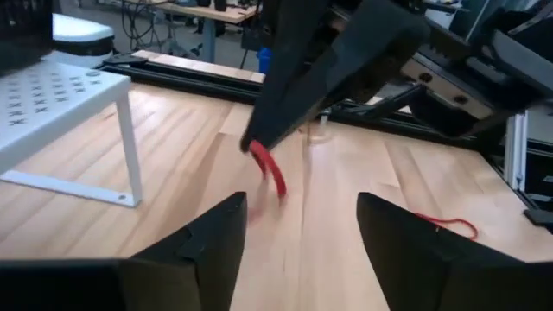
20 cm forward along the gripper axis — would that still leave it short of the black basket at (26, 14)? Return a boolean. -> false
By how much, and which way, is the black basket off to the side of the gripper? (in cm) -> left: 18.2 cm
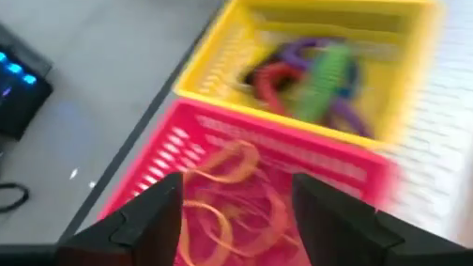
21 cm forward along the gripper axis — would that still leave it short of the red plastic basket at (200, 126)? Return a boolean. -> false
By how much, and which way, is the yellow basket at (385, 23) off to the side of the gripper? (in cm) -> right: 11.4 cm
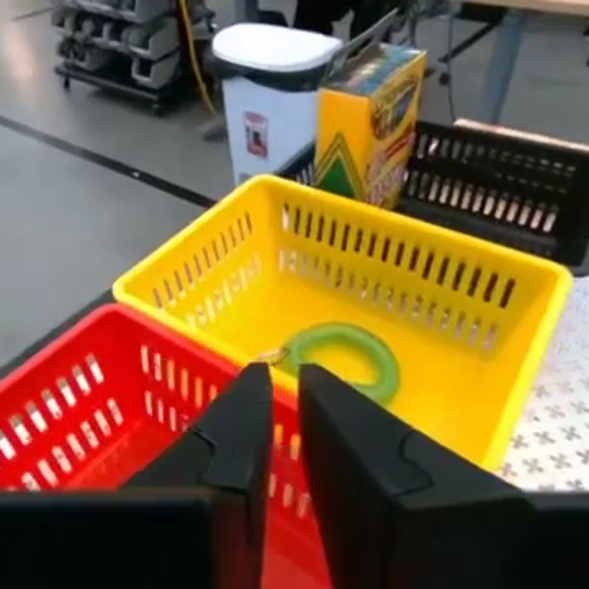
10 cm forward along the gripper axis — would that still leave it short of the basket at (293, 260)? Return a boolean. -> true
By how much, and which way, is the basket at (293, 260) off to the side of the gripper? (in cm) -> right: 1.9 cm
